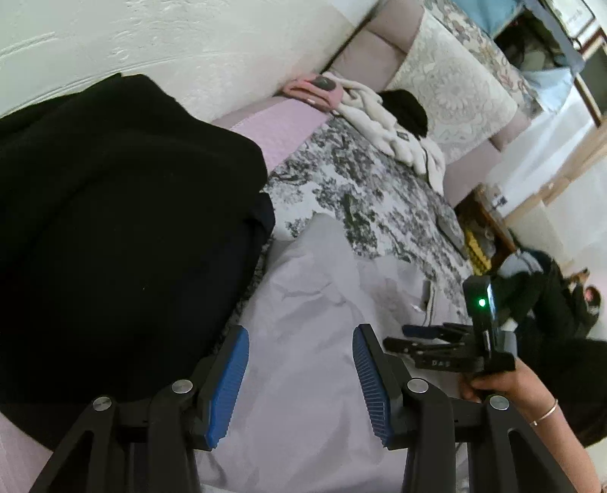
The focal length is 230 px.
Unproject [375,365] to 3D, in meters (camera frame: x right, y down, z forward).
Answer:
(0.028, 0.041, 0.081)

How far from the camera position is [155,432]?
0.045 m

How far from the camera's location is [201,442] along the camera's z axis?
5.2 cm

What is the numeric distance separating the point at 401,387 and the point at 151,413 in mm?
85

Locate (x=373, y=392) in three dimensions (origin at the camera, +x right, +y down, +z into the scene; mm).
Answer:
(27, 51, 77)

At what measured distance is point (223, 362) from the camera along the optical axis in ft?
0.283

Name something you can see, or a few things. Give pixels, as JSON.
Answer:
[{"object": "pale grey garment", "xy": [315, 315]}, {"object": "black-and-white patterned bedspread", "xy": [364, 190]}, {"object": "pale pillow", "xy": [452, 80]}]

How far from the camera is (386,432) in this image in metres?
0.056

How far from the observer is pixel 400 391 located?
0.065 m

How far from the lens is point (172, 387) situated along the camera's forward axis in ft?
0.218

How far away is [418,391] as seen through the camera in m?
0.063

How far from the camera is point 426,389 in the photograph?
0.063m

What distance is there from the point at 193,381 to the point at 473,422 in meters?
0.097
